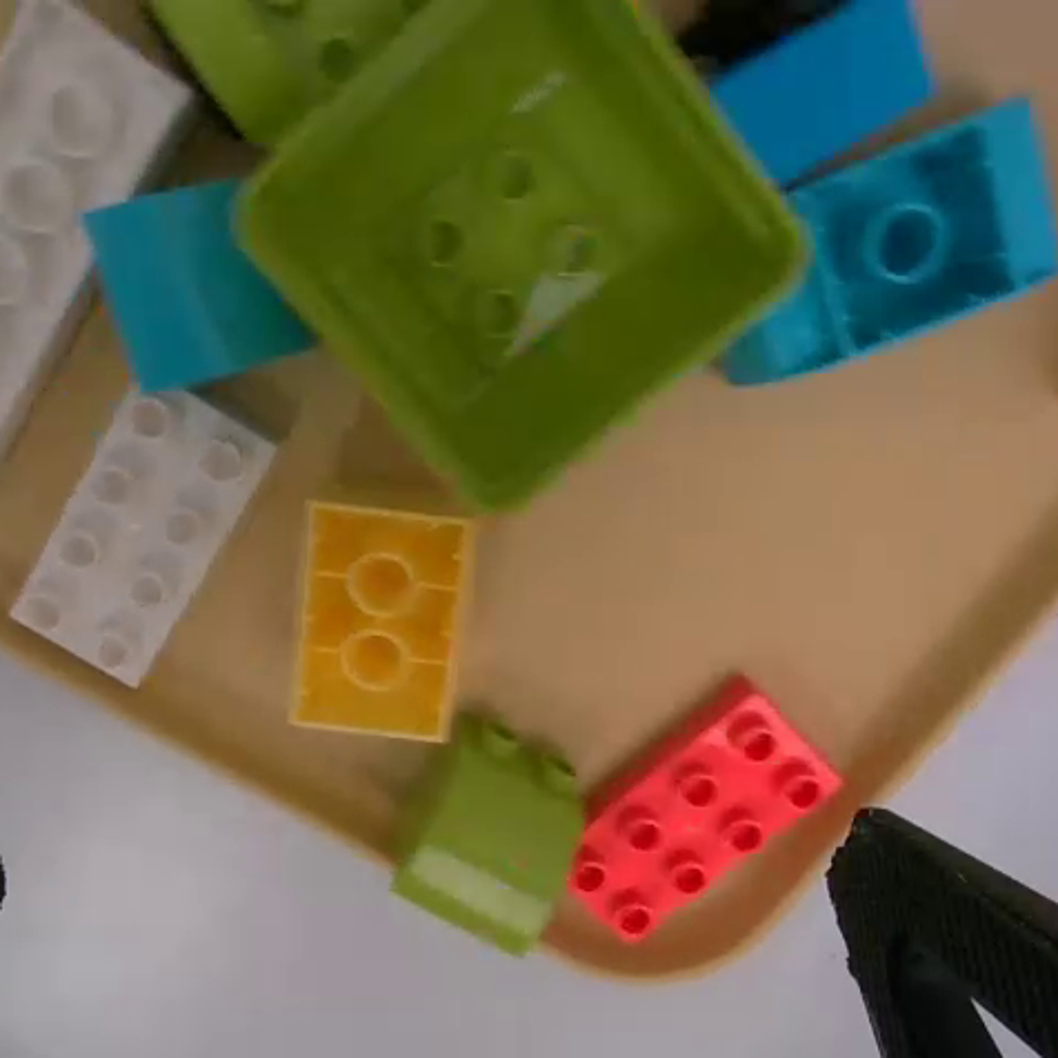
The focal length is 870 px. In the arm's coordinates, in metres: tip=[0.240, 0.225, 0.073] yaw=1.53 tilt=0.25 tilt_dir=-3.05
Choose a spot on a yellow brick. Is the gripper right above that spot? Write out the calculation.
Yellow brick: at (378, 619)
Spot straight below the gripper: (425, 629)
Offset right in the picture ≈ -0.009 m
Offset up in the picture ≈ 0.002 m
Picture right, in the arm's axes = (cos(yaw), sin(yaw)) = (cos(1.53), sin(1.53)) = (0.041, 0.999)
Picture up, in the arm's axes = (-sin(yaw), cos(yaw)) = (-0.999, 0.041)
Move = offset right × picture right + offset up × picture up = -0.009 × (0.041, 0.999) + 0.002 × (-0.999, 0.041) = (-0.002, -0.009) m
Target = tip + move = (0.240, 0.225) + (-0.002, -0.009) = (0.238, 0.216) m
Length of the move = √((-0.002)² + (-0.009)²) = 0.009 m
Lined up (within 0.02 m)? 0.009 < 0.02, so yes
